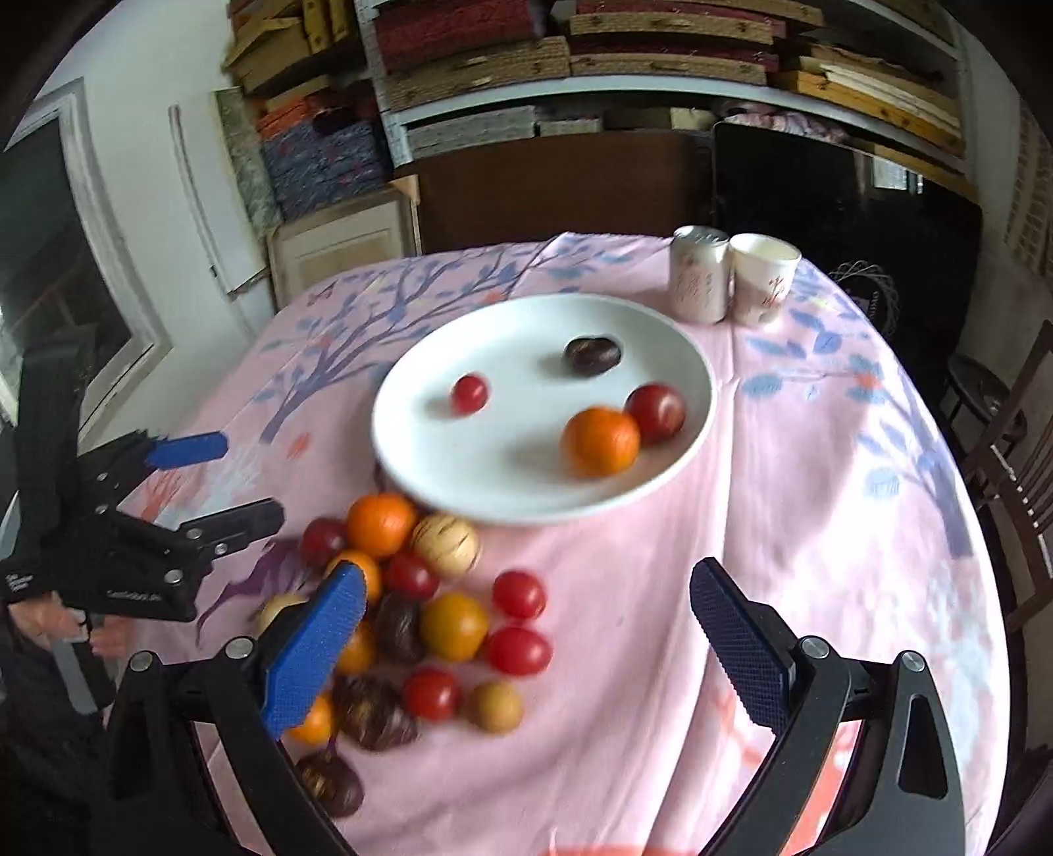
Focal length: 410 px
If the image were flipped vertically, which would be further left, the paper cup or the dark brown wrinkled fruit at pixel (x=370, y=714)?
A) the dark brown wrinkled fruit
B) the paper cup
A
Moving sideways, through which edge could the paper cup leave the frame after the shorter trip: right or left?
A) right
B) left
A
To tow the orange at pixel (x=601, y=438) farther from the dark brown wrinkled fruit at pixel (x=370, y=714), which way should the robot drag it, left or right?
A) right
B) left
A
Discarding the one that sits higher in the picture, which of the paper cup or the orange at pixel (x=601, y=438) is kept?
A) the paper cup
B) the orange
B
